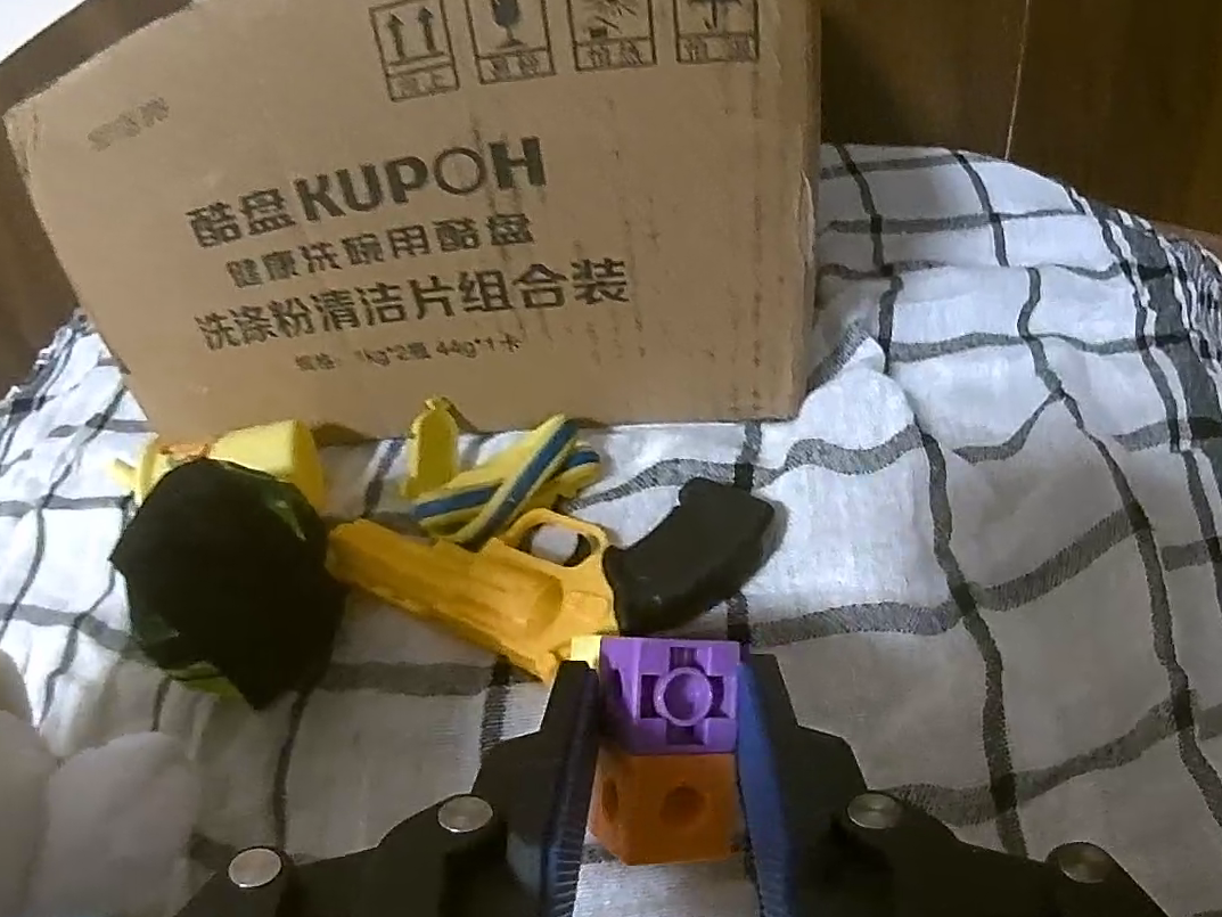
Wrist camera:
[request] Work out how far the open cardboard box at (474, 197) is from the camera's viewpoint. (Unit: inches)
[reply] That's 6.0 in.
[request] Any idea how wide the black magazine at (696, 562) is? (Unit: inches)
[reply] That'd be about 1.0 in.
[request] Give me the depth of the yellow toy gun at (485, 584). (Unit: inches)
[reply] Estimated at 6.6 in.
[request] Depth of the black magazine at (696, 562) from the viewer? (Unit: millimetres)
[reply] Its depth is about 169 mm.
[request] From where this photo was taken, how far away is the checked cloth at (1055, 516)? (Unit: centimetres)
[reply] Approximately 16.8 cm.
